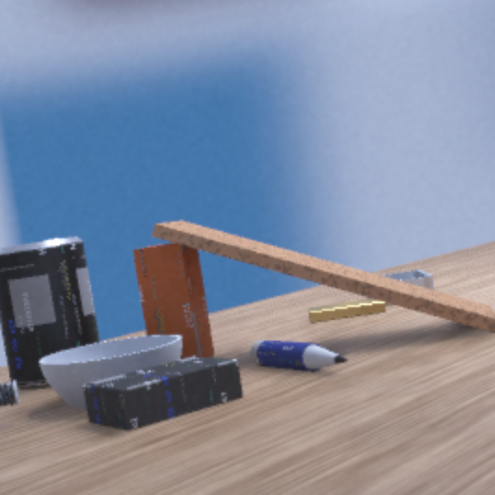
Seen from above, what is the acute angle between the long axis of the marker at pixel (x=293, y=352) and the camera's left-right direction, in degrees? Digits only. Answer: 57
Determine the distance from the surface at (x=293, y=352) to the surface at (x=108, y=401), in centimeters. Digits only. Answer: 14
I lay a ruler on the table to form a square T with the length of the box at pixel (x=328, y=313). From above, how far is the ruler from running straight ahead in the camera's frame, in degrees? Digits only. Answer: 2
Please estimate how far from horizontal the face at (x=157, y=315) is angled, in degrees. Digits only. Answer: 90
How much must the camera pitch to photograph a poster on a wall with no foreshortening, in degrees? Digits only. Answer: 2
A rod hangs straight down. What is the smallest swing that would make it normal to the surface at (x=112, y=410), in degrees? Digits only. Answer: 90
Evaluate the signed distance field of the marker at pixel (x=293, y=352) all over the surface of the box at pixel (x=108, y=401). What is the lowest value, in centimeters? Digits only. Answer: 6
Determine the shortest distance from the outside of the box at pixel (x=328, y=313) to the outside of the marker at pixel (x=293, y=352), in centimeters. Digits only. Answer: 20
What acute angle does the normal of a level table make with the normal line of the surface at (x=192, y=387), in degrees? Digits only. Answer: 90
